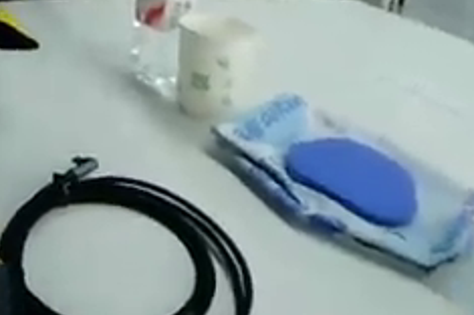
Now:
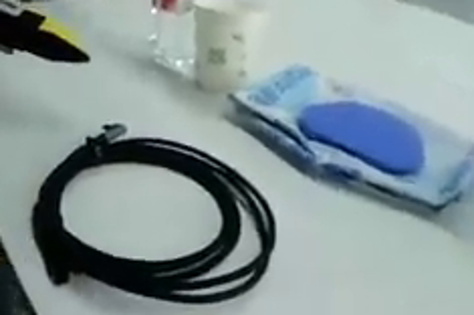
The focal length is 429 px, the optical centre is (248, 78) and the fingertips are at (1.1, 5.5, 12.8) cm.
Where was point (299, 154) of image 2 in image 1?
[283, 201]
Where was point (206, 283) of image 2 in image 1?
out of view
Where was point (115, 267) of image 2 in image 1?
out of view
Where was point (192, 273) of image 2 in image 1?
out of view
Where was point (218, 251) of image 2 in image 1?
out of view
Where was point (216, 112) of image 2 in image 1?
[198, 143]
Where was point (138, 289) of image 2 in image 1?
out of view
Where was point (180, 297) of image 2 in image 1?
out of view
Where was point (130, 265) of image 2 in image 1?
out of view
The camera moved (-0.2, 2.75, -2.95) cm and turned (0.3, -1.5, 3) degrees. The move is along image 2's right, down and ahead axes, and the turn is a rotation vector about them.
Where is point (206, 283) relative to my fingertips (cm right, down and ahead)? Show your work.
Match in image 1: out of view, so can't triangulate
Depth by eye ≈ 18.5 cm
Right of the camera ≈ -2.0 cm
Down from the camera ≈ 9.7 cm
From the fingertips = (right, down, depth) − fingertips = (-2.0, 9.7, 18.5) − (1.1, 5.5, 12.8) = (-3.1, 4.2, 5.7) cm
If I closed now, would that point be between the fingertips? no
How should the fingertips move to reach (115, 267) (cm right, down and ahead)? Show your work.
Match in image 1: out of view, so can't triangulate
Depth by eye ≈ 18.2 cm
Right of the camera ≈ -6.3 cm
Down from the camera ≈ 9.0 cm
From the fingertips = (right, down, depth) − fingertips = (-6.3, 9.0, 18.2) − (1.1, 5.5, 12.8) = (-7.4, 3.5, 5.4) cm
If I closed now, would that point be between the fingertips? no
